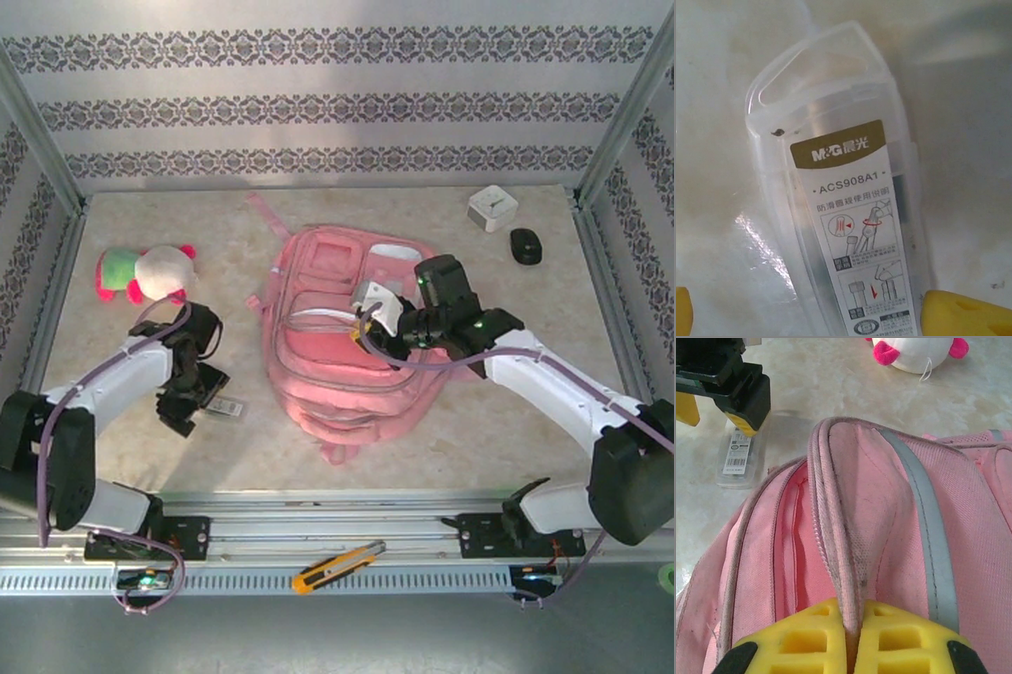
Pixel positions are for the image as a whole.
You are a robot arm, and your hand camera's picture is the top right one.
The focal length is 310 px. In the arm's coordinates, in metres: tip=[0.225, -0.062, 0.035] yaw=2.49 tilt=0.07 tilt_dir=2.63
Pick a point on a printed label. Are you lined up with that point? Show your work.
Printed label: at (848, 236)
Going straight down, the gripper lands at: (801, 252)
Offset right in the picture ≈ 0.013 m
Offset up in the picture ≈ 0.020 m
Picture right, in the arm's axes = (cos(yaw), sin(yaw)) = (cos(2.49), sin(2.49)) = (-0.795, 0.606)
Picture up, in the arm's axes = (-sin(yaw), cos(yaw)) = (-0.606, -0.795)
Move = offset right × picture right + offset up × picture up = 0.013 × (-0.795, 0.606) + 0.020 × (-0.606, -0.795) = (-0.022, -0.008) m
Target = tip + move = (0.225, -0.062) + (-0.022, -0.008) = (0.203, -0.070) m
Length of the move = √((-0.022)² + (-0.008)²) = 0.023 m
Lined up (within 0.02 m)? 0.023 ≥ 0.02, so no
